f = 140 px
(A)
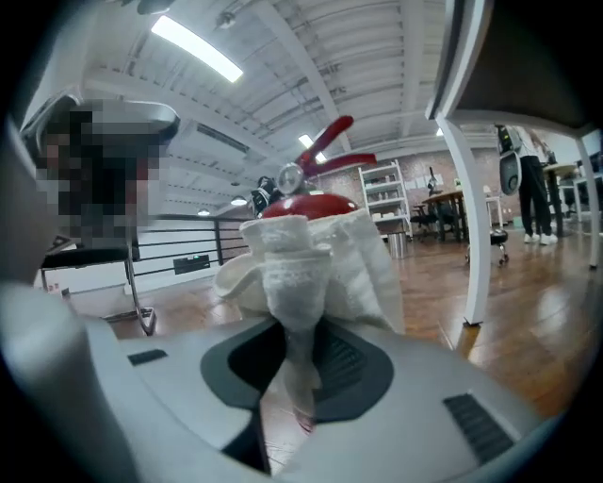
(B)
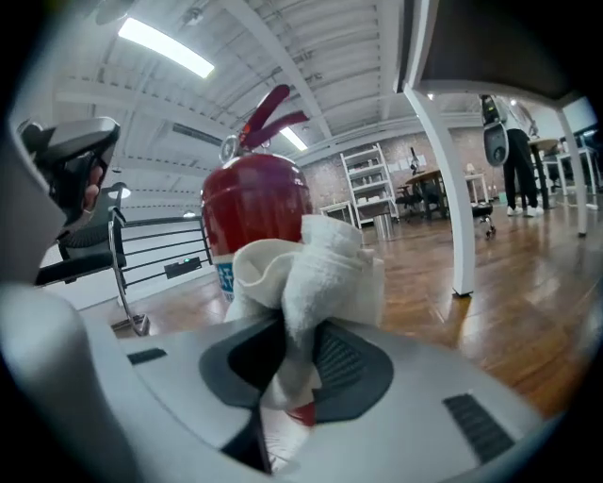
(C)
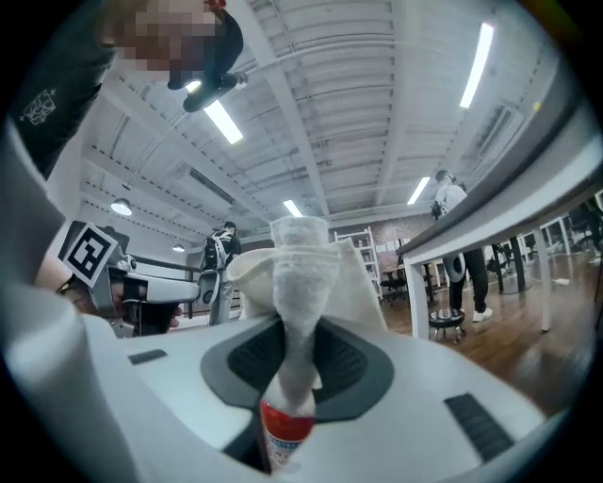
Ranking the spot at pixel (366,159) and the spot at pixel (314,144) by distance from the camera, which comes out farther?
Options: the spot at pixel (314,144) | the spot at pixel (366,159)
the spot at pixel (366,159)
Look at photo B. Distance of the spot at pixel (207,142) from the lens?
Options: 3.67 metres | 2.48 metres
2.48 metres
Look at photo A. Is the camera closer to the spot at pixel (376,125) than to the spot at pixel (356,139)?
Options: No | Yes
Yes
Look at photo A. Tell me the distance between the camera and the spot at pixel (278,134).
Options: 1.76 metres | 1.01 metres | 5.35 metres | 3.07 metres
3.07 metres
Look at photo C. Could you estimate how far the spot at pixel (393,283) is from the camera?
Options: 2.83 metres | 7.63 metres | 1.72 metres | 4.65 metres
2.83 metres
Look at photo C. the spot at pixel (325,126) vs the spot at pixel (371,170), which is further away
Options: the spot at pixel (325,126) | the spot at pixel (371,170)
the spot at pixel (371,170)
